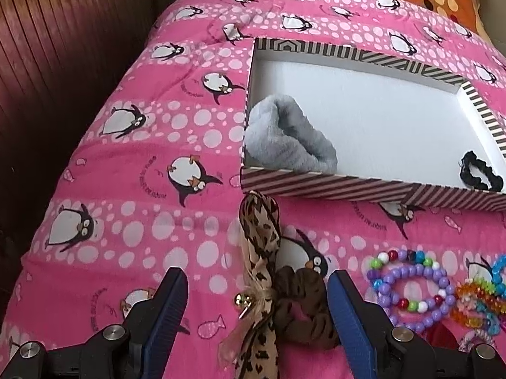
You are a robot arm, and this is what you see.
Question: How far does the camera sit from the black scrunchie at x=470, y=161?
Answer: 0.294 metres

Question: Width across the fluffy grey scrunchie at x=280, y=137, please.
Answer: 0.062 metres

